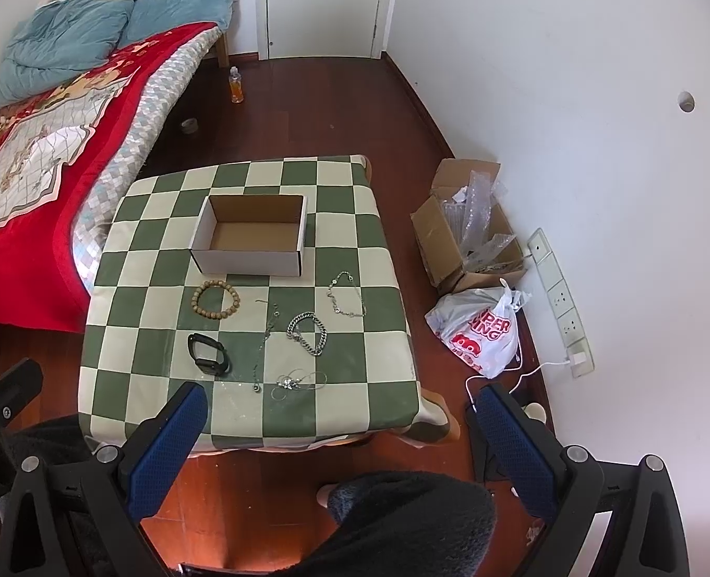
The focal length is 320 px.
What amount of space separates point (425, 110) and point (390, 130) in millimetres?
260

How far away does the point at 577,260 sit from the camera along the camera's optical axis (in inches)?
27.95

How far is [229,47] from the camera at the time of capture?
1754 millimetres

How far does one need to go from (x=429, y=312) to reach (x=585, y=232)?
53.7 centimetres

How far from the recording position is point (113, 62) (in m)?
1.008

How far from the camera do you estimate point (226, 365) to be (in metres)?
0.427

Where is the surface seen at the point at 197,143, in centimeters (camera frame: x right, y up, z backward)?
(-77.4, 72.7, -134.4)

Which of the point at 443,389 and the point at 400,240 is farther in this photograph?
the point at 400,240

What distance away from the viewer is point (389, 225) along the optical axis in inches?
46.88

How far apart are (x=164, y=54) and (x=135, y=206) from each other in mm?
998

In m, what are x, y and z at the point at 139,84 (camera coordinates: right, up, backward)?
(-0.762, 0.741, -0.784)

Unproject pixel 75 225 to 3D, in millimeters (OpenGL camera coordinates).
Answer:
(-604, 141, -491)

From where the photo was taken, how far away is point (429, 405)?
470 mm

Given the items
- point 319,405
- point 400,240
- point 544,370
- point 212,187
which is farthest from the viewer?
point 400,240

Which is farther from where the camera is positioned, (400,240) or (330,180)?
(400,240)

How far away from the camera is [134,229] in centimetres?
53.9

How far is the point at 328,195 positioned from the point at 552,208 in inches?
25.42

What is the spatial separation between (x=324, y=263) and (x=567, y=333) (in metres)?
0.701

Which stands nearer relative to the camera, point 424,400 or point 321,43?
point 424,400

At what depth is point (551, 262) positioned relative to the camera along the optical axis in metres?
0.814

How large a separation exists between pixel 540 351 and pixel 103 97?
5.686 ft

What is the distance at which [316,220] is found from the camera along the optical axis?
1.937 ft

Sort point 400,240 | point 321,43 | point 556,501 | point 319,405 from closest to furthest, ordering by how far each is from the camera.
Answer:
1. point 556,501
2. point 319,405
3. point 400,240
4. point 321,43
